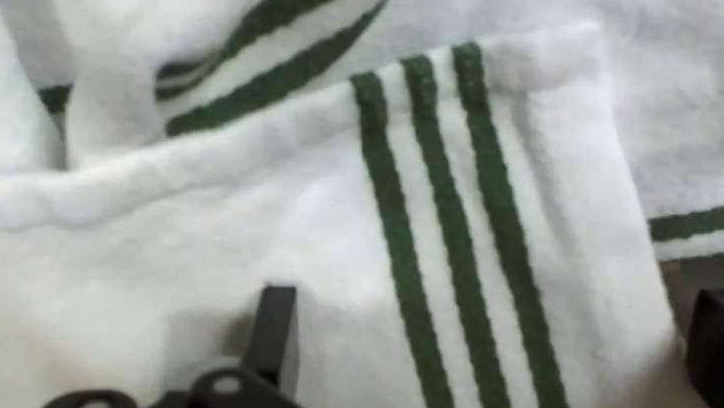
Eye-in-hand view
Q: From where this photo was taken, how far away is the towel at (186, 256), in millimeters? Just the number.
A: 152
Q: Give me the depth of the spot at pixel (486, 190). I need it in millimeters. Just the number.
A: 155
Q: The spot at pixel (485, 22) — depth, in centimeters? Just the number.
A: 15.4
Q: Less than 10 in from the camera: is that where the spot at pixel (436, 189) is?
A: yes
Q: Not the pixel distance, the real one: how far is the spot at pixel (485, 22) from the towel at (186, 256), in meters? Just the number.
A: 0.079
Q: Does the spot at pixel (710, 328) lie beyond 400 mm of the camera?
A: no
